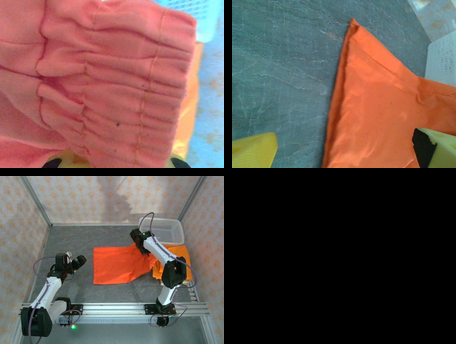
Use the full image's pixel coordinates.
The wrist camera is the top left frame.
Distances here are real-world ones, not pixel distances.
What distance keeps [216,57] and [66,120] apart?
0.396m

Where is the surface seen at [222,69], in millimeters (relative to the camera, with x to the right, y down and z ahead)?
(256, -34, 340)

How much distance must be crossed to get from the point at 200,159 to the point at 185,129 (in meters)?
0.167

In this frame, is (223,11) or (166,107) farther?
(223,11)

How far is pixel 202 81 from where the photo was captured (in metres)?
0.376

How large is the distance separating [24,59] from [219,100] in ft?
1.337

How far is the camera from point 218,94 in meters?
0.348

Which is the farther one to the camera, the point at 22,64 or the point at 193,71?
the point at 193,71

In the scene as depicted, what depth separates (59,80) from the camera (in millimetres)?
68

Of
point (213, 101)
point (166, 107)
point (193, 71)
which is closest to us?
point (166, 107)

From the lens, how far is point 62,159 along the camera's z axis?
0.206 feet

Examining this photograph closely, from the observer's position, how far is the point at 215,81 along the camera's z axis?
0.353 metres

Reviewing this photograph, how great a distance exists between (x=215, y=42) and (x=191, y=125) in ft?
0.665

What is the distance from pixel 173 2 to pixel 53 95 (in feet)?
1.172

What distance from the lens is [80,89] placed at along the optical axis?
6.4cm

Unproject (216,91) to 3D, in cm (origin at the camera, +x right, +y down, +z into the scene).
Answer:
(25.0, 1.8, 35.1)

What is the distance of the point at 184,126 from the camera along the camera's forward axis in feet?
0.964

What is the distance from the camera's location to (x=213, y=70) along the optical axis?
1.164 feet

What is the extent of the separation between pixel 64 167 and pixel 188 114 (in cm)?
29.9

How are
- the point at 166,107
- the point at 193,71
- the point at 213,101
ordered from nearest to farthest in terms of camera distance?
the point at 166,107, the point at 193,71, the point at 213,101

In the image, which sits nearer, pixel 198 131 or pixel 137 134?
pixel 137 134

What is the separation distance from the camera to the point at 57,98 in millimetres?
66

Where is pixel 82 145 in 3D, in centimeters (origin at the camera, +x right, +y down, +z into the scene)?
(-1.3, 2.6, 6.5)
